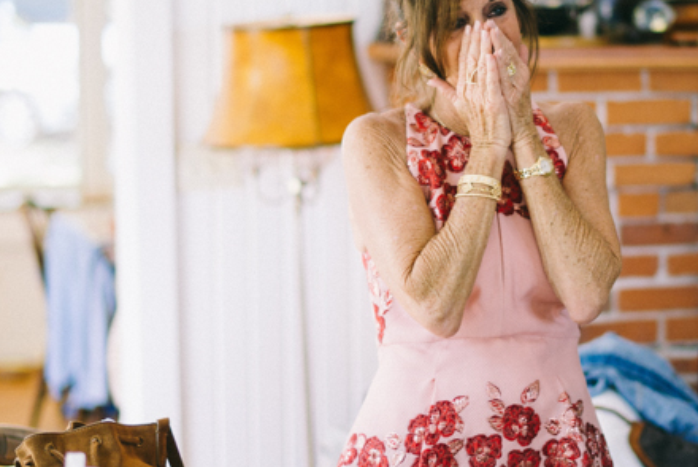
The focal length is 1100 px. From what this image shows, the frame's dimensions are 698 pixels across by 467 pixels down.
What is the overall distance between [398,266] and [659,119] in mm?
1527

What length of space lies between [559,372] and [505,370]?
8cm

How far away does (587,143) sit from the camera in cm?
162

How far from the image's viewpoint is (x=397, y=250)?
4.95ft

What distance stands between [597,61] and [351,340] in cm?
98

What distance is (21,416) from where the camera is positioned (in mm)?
5452

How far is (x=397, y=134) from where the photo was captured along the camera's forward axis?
5.25 ft

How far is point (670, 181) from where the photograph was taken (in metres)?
2.81

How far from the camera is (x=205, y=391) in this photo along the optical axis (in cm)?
291

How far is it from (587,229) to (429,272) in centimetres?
24

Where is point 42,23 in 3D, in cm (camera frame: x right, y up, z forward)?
(-188, 129, 689)

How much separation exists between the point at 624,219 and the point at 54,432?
1.82 metres

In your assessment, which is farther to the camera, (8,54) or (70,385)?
(8,54)

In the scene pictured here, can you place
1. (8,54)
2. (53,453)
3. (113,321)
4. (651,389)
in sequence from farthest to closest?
(8,54) > (113,321) > (651,389) > (53,453)

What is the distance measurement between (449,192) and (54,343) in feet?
11.2

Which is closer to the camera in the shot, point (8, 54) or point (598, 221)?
point (598, 221)

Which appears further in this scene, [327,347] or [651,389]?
[327,347]

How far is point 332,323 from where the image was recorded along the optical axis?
2.94m

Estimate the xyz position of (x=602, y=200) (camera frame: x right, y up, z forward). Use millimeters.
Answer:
(370, 47, 1586)

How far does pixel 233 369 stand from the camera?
9.53 ft

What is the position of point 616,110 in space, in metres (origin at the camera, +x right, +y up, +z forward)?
(0.69, 0.32, 2.78)

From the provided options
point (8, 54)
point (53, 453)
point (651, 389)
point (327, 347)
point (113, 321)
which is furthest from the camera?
point (8, 54)

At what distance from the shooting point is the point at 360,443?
154 centimetres
